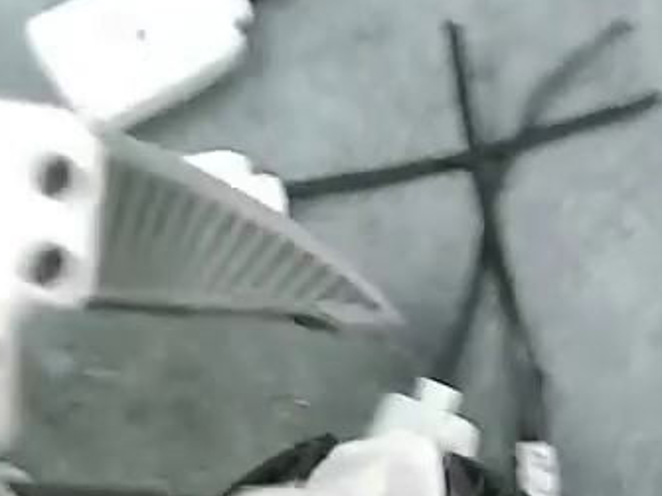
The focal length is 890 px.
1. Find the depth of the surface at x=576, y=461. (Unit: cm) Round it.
27 centimeters
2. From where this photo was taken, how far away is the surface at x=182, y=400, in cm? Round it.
26 centimeters
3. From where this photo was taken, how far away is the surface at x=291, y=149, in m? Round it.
0.28 meters
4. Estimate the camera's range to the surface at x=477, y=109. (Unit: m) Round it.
0.29 meters
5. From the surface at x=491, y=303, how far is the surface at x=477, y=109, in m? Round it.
0.06 meters
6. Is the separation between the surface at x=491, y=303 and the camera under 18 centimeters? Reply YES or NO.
NO
